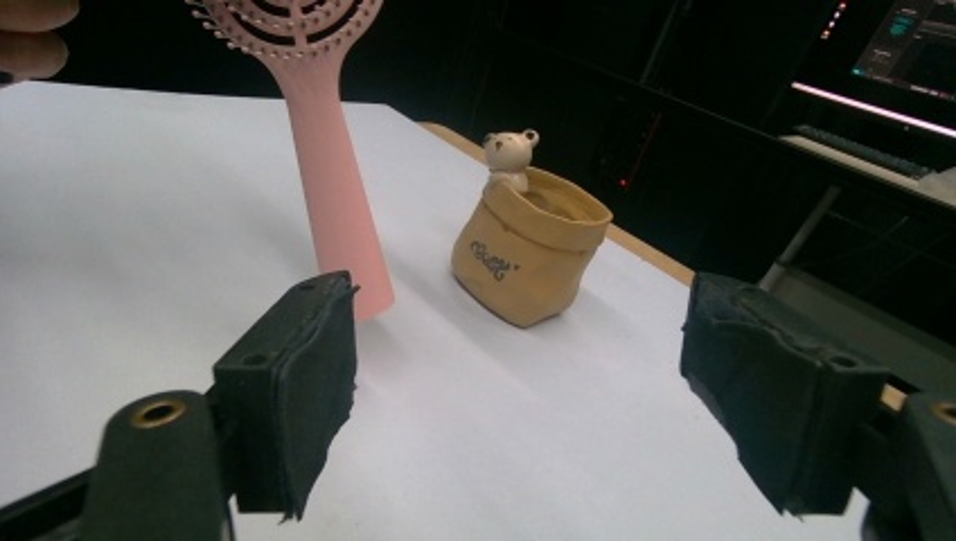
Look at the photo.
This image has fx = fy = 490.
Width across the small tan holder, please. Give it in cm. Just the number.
7.4
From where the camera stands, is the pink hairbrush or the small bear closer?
pink hairbrush
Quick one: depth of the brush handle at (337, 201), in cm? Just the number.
19.7
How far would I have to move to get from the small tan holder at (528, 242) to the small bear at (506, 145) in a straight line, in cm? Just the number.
5.6
